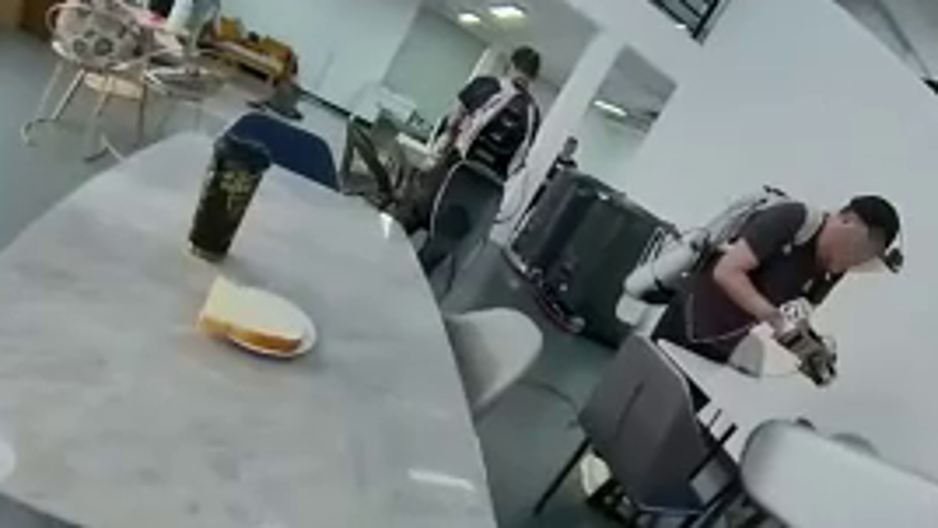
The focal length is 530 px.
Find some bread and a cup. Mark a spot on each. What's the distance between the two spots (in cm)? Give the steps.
Bread: pixel (243, 312), depth ≈ 66.6 cm
Cup: pixel (229, 204), depth ≈ 71.5 cm
Gap in the image plane ≈ 16.6 cm
Depth gap = 71.5 - 66.6 = 4.9 cm
Distance = √(gap in the image plane² + depth gap²) = √(16.6² + 4.9²) = 17.3 cm
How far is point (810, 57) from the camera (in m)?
3.482
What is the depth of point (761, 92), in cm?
378.0
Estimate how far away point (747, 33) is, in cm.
409.1
